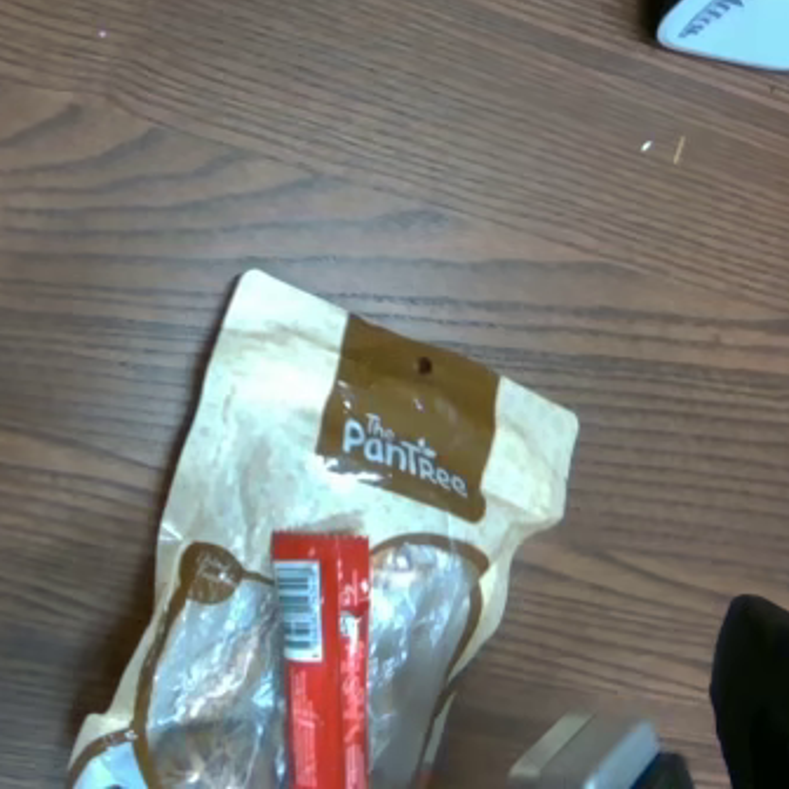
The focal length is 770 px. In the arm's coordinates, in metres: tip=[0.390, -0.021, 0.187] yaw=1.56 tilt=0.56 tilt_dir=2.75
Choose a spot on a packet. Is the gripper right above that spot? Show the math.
Packet: at (362, 435)
Spot straight below the gripper: (180, 493)
Offset right in the picture ≈ 0.066 m
Offset up in the picture ≈ 0.022 m
Picture right, in the arm's axes = (cos(yaw), sin(yaw)) = (cos(1.56), sin(1.56)) = (0.011, 1.000)
Picture up, in the arm's axes = (-sin(yaw), cos(yaw)) = (-1.000, 0.011)
Move = offset right × picture right + offset up × picture up = 0.066 × (0.011, 1.000) + 0.022 × (-1.000, 0.011) = (-0.021, 0.066) m
Target = tip + move = (0.390, -0.021) + (-0.021, 0.066) = (0.369, 0.045) m
Distance to move = √((-0.021)² + 0.066²) = 0.069 m
Lined up (within 0.02 m)? 0.069 ≥ 0.02, so no
